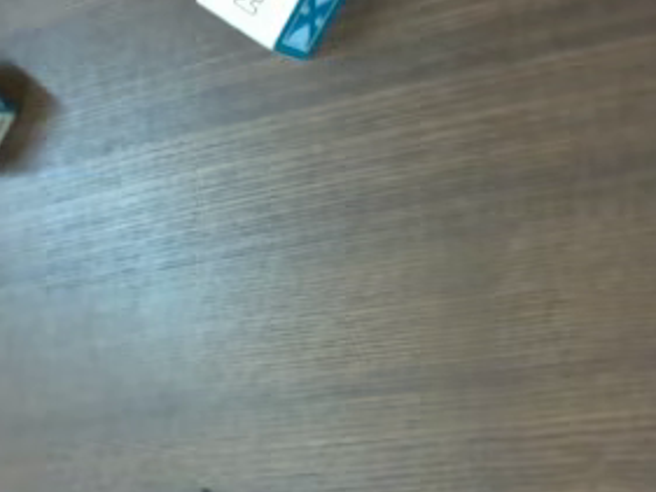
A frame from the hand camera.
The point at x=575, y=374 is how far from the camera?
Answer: 237 millimeters
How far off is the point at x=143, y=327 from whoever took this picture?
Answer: 284 millimeters
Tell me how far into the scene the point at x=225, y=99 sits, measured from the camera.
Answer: 265 millimeters
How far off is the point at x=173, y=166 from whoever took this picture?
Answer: 274 millimeters
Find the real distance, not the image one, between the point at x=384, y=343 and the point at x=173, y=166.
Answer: 98 millimeters
